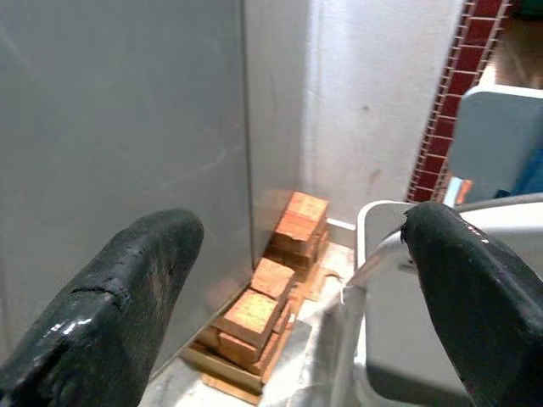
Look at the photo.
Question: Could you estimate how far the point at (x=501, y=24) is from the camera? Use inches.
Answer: 28 inches.

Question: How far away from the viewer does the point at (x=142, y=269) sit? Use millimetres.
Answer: 67 millimetres.

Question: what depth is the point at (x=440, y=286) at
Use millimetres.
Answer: 81 millimetres.

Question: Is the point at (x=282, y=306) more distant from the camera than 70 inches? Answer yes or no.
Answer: No.

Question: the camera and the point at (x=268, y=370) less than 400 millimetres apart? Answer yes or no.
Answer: No.

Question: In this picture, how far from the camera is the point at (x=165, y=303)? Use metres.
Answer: 0.08 metres.

